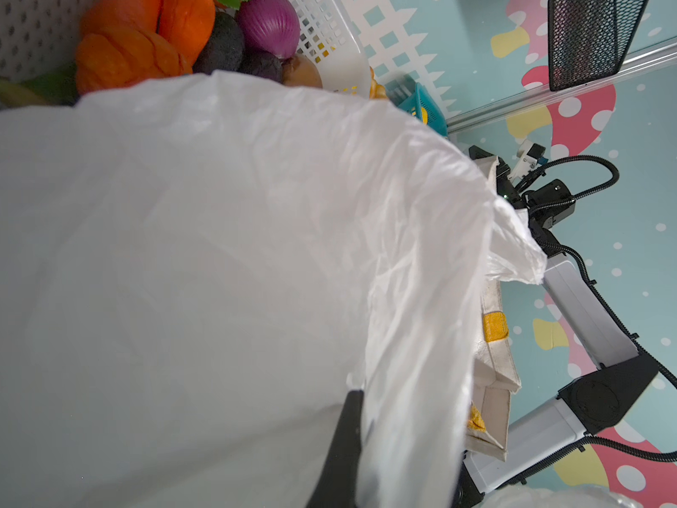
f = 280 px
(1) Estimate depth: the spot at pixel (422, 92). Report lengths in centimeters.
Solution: The spot at pixel (422, 92) sits about 63.9 centimeters away.
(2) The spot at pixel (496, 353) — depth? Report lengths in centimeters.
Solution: Depth: 39.4 centimeters.
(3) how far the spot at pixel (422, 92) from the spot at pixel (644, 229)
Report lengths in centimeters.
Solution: They're about 57.0 centimeters apart.
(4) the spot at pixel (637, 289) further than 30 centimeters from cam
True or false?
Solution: true
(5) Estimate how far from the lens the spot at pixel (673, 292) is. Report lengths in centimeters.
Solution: 53.1 centimeters from the camera.
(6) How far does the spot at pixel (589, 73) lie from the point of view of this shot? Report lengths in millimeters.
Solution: Close to 375 millimeters.
